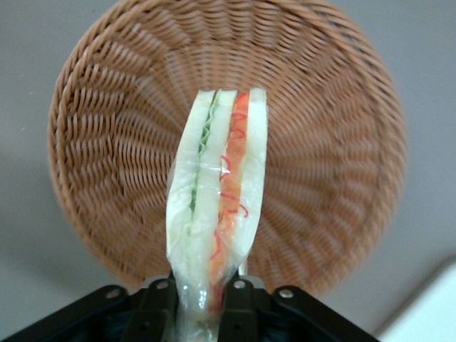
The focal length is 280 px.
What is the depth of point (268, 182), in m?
0.272
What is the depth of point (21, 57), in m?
0.263
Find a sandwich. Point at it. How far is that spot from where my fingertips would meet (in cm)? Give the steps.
Where the fingertips would meet: at (209, 263), depth ≈ 16.3 cm
Sandwich: at (217, 188), depth ≈ 13.8 cm
Forward = object depth − fingertip depth = 13.8 − 16.3 = -2.5 cm
Right of the fingertips ≈ 0.6 cm
Down from the fingertips ≈ -4.6 cm
Straight-line distance = √(forward² + right² + down²) = √((-2.5)² + 0.6² + (-4.6)²) = 5.3 cm
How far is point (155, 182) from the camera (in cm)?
27.6
